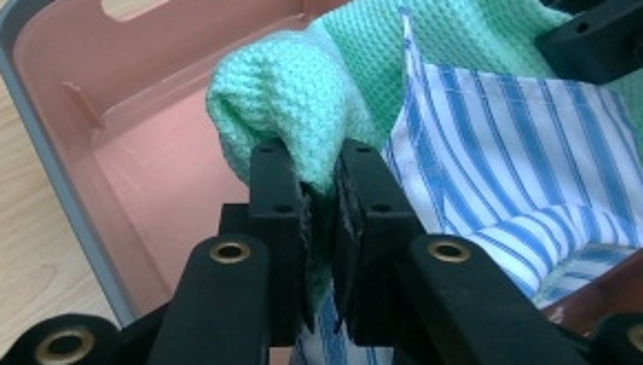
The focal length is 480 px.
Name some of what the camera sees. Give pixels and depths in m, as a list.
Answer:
- mint-green waffle cloth [496,21]: 0.135 m
- blue-and-white striped cloth [518,167]: 0.132 m

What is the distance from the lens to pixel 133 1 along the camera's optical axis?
0.34 metres

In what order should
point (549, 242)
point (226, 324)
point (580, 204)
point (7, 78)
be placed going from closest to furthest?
point (226, 324) < point (549, 242) < point (580, 204) < point (7, 78)

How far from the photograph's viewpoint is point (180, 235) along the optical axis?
24.0 centimetres

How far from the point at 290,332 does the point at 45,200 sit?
22.7 cm

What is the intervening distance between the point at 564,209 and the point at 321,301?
2.95 inches

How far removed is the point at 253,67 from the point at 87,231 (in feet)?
0.28

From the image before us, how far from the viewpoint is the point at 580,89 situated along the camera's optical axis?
0.454 ft

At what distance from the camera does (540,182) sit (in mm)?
134

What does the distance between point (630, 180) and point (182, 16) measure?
230mm

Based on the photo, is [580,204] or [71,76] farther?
[71,76]

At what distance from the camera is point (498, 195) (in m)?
0.13

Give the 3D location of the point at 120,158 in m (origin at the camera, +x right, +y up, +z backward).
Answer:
(-0.115, 0.014, -0.265)

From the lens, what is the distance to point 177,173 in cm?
25.9

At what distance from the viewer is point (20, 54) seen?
0.21 meters

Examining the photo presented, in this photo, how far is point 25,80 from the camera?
201 mm

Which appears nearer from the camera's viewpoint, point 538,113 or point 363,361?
point 363,361

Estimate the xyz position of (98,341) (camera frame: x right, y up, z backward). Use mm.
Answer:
(-28, -20, -58)
